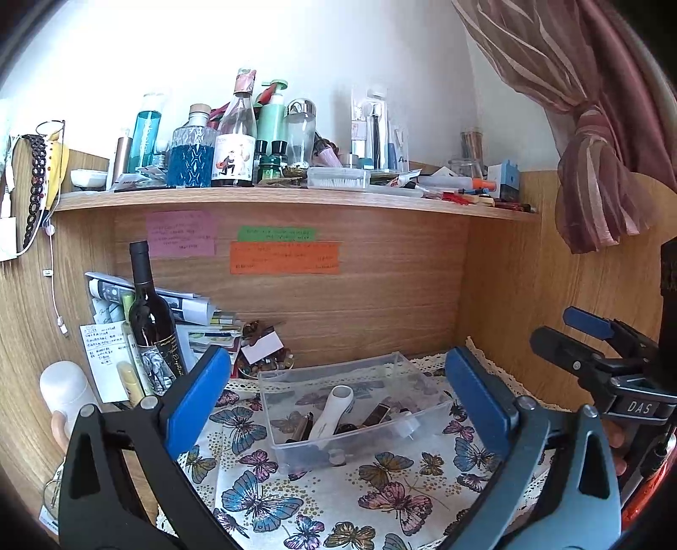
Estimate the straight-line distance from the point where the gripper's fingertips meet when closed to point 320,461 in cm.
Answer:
24.7

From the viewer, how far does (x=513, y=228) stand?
41.7cm

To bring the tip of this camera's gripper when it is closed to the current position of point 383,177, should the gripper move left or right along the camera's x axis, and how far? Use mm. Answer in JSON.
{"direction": "right", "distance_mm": 55}

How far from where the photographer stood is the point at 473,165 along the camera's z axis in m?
0.415

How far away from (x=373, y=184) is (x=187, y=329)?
13.81 inches

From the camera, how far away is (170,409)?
6.1 cm

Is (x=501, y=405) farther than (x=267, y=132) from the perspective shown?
No

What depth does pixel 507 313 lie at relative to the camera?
17.23 inches

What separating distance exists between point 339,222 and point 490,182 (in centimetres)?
28.5

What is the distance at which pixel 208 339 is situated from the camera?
0.361 metres

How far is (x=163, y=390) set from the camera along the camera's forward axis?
0.920ft

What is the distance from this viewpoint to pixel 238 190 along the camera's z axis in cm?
23.7

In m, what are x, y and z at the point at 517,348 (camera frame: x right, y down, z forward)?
(0.347, 0.147, 0.402)

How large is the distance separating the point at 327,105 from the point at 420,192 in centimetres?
30.8

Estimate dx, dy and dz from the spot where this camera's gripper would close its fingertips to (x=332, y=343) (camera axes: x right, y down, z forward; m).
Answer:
(-0.012, 0.116, 0.415)

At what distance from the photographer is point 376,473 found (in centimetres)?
26.5

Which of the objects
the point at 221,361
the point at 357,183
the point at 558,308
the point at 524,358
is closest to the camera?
the point at 221,361

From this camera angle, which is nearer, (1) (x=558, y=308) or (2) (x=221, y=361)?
(2) (x=221, y=361)

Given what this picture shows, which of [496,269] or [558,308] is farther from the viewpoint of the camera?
[496,269]

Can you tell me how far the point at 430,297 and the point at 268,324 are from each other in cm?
36.8

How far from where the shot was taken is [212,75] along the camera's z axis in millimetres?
364

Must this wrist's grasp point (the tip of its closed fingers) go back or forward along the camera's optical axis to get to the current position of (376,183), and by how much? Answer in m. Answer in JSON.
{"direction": "forward", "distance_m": 0.160}

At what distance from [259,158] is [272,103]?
0.386 feet

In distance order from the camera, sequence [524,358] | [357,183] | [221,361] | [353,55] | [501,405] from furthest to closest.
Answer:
1. [353,55]
2. [524,358]
3. [357,183]
4. [221,361]
5. [501,405]

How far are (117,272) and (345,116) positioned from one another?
1.869 feet

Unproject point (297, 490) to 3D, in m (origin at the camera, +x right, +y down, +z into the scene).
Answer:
(-0.051, 0.266, 0.233)

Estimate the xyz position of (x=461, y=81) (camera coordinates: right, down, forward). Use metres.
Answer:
(0.324, -0.505, 0.487)
